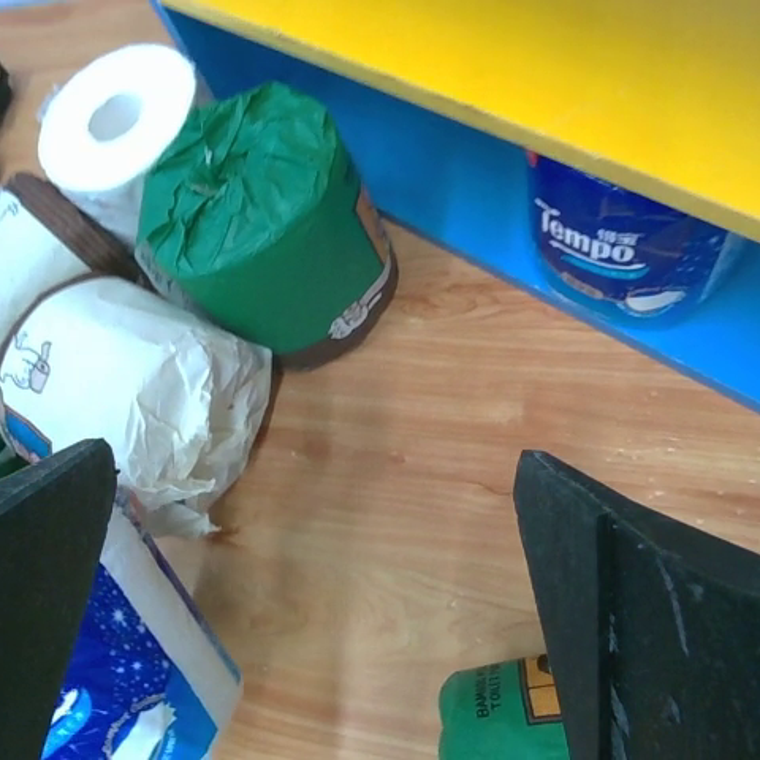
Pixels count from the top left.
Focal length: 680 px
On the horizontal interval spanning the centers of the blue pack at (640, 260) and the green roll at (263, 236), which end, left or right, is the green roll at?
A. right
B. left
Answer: B
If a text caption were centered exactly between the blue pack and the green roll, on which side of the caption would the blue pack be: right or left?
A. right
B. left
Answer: A
